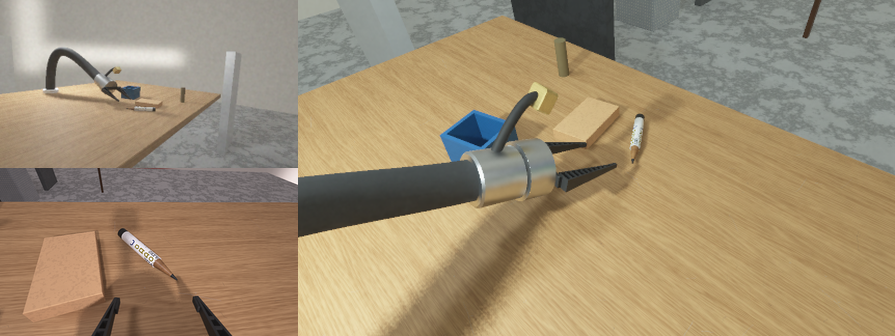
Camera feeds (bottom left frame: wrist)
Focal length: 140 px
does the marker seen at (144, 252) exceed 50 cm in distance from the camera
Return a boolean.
false
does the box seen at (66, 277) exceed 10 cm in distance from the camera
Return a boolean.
true
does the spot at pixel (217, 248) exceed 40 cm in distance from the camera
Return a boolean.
false
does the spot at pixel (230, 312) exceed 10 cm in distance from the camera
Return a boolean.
true
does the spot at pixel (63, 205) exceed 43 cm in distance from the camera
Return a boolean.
false
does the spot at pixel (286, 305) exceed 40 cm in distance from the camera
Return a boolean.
false
